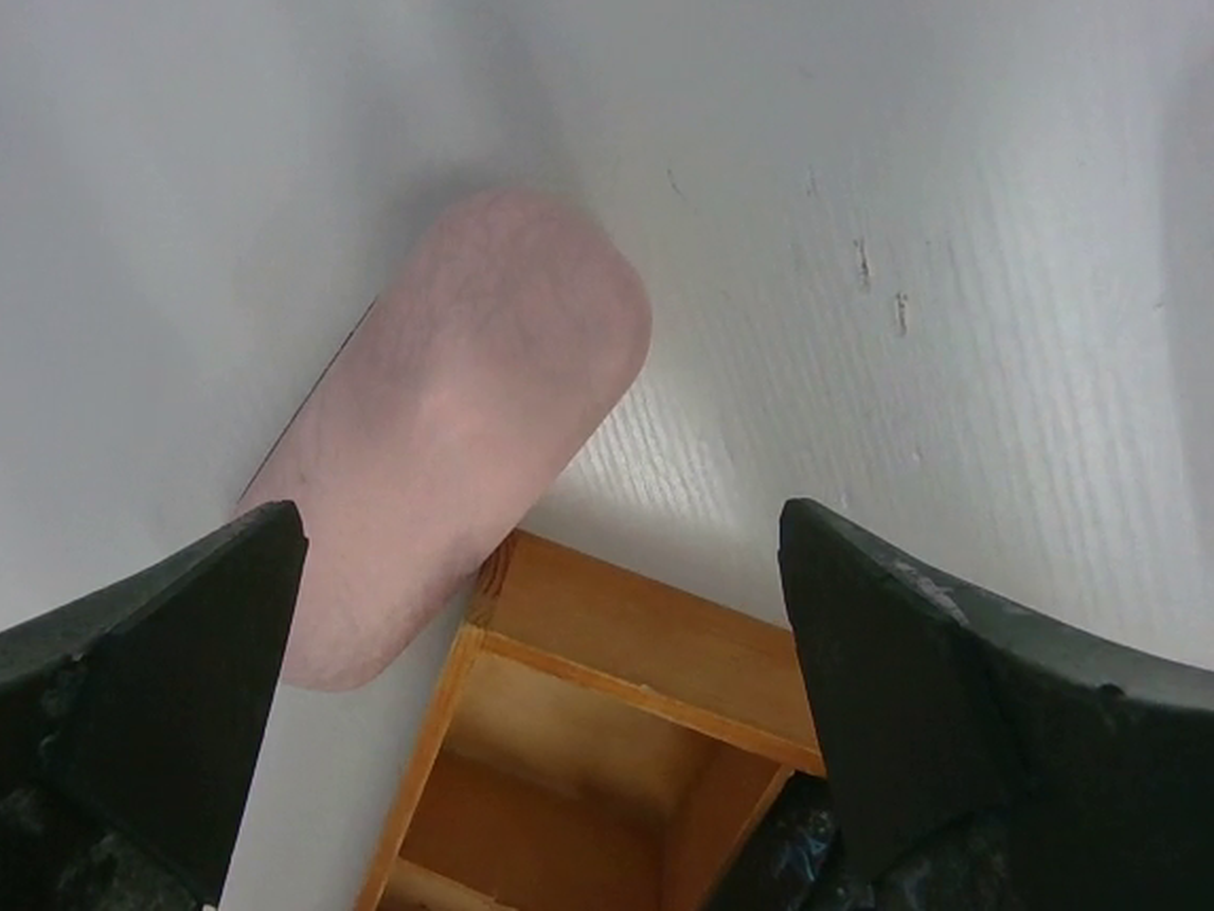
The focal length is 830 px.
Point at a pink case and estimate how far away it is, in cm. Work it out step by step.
Pixel: (477, 376)
Opposite edges: (330, 364), (519, 515)
Apparent size = √((519 − 330)² + (515 − 364)²) = 242 px
Actual size ≈ 5.9 cm
Depth = focal length × actual size / apparent size = 830 × 5.9 / 242 = 20.2 cm
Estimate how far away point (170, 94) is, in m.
0.21
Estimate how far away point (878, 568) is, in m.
0.10
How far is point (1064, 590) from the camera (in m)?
0.23
